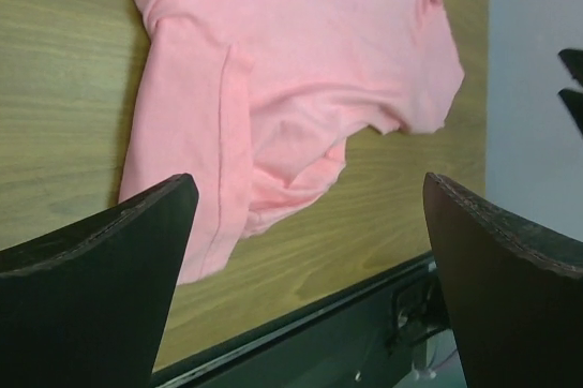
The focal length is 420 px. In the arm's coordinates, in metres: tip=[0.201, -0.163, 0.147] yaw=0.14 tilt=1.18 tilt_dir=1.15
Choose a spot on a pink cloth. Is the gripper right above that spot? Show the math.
Pink cloth: pixel (295, 17)
Where the gripper would land: (115, 167)
Gap right in the image: about 0.151 m
Gap up in the image: about 0.120 m
Image right, in the arm's axes = (cos(yaw), sin(yaw)) = (cos(0.14), sin(0.14)) = (0.990, 0.140)
Image up, in the arm's axes = (-sin(yaw), cos(yaw)) = (-0.140, 0.990)
Move = gap right * image right + gap up * image up = 0.151 * (0.990, 0.140) + 0.120 * (-0.140, 0.990) = (0.133, 0.140) m
Goal = tip + move = (0.201, -0.163) + (0.133, 0.140) = (0.334, -0.023) m
Length of the move = sqrt(0.133^2 + 0.140^2) = 0.193 m
Lined up (within 0.02 m)? 0.193 >= 0.02, so no
